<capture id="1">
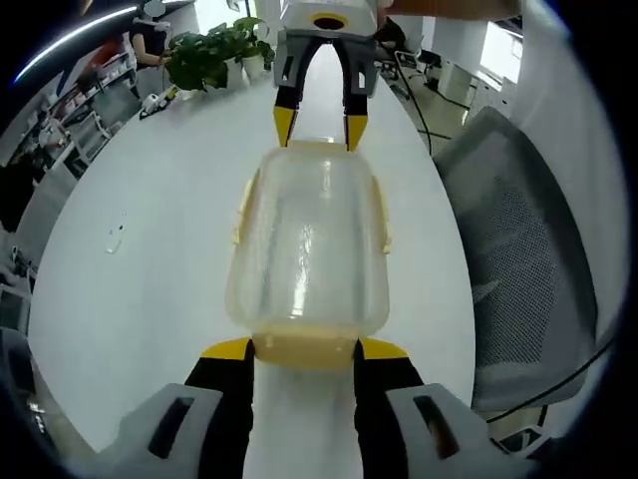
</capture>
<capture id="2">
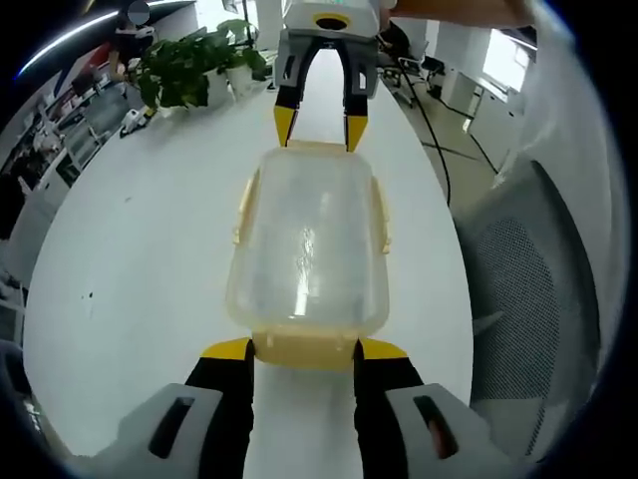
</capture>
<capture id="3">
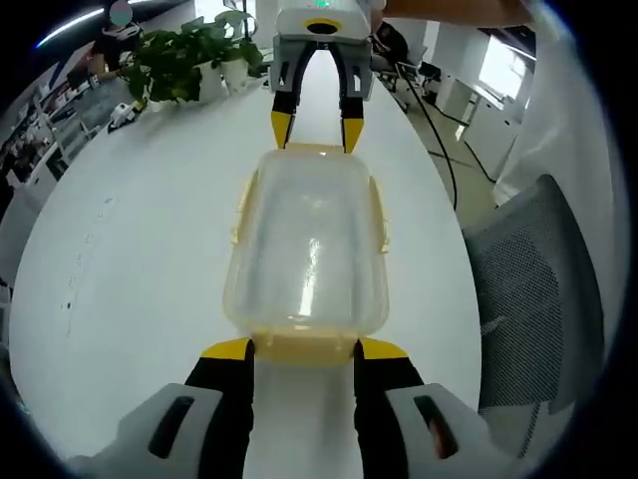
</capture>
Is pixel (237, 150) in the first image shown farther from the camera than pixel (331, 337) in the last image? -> Yes.
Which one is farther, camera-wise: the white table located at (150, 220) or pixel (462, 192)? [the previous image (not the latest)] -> Pixel (462, 192).
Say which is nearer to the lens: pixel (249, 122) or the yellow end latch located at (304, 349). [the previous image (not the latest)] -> The yellow end latch located at (304, 349).
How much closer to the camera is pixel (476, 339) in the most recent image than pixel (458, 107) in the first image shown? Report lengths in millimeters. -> 2020 mm.
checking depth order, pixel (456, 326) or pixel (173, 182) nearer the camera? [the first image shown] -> Pixel (456, 326).
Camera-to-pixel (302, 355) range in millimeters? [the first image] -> Approximately 107 mm.
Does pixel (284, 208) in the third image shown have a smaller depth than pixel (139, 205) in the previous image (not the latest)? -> Yes.
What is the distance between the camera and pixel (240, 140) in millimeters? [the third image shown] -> Approximately 328 mm.
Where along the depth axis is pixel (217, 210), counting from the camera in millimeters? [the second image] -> Approximately 284 mm.
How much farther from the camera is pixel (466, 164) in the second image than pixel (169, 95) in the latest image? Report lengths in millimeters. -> 1181 mm.
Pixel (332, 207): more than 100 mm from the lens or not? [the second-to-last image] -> Yes.
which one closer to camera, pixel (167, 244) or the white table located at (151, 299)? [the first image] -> The white table located at (151, 299).
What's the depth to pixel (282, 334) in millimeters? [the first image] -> Approximately 108 mm.
